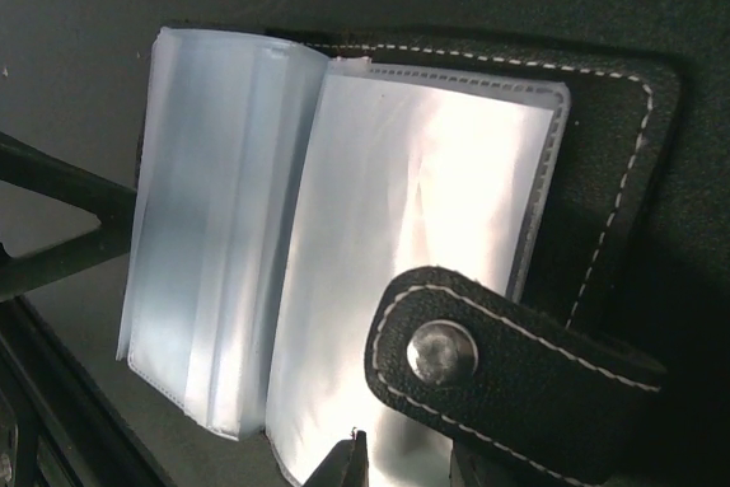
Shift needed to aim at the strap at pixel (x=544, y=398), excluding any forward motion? Right by 17 millimeters and up by 31 millimeters
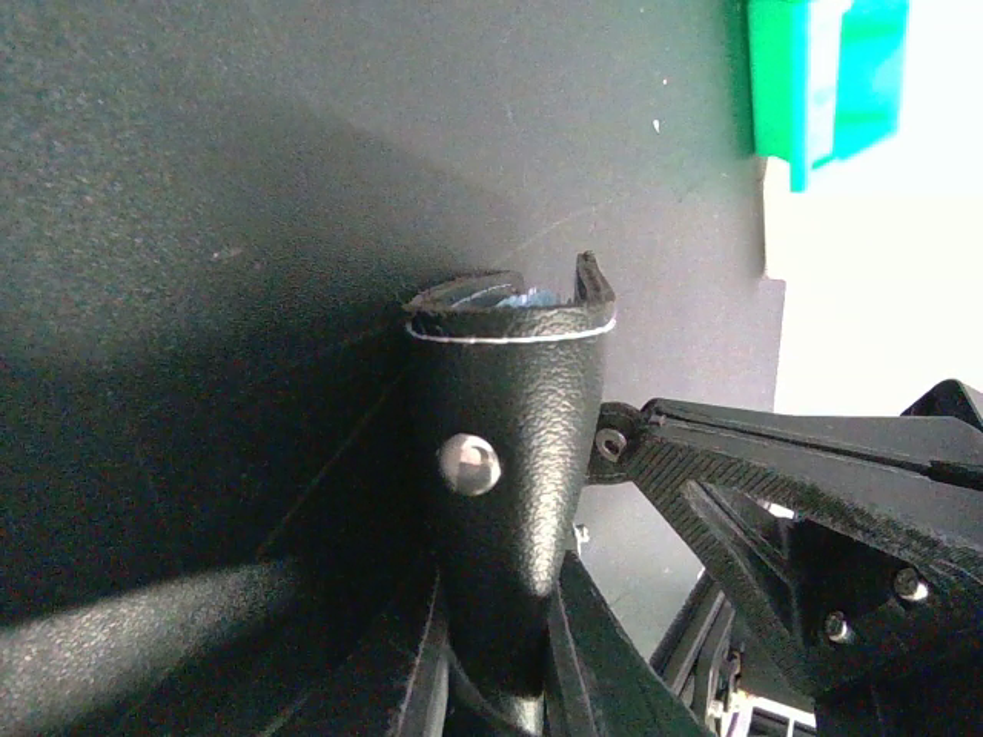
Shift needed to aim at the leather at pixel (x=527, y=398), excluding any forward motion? Right by 3 millimeters and up by 41 millimeters
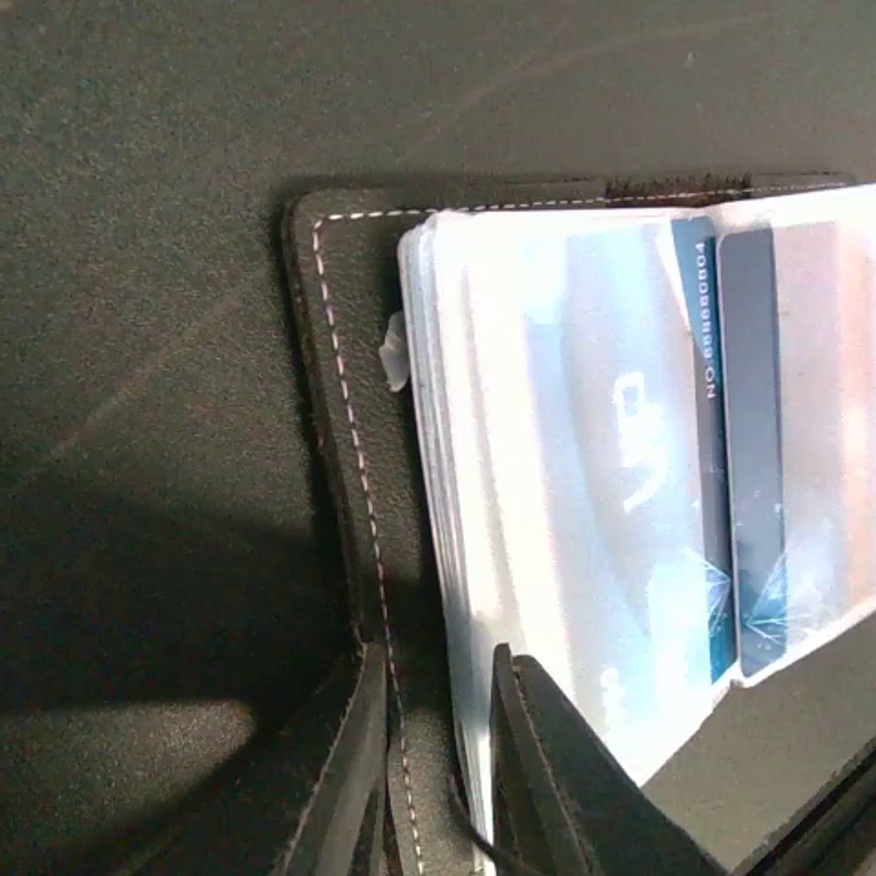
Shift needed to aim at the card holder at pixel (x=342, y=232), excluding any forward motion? Left by 12 millimeters and up by 57 millimeters
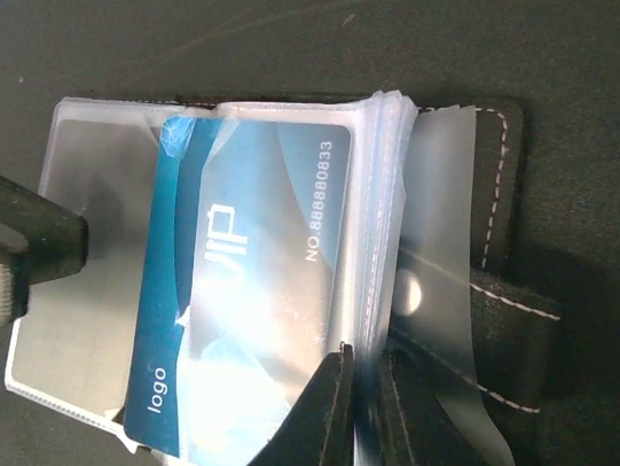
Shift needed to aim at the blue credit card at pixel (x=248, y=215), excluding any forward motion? Left by 28 millimeters and up by 27 millimeters
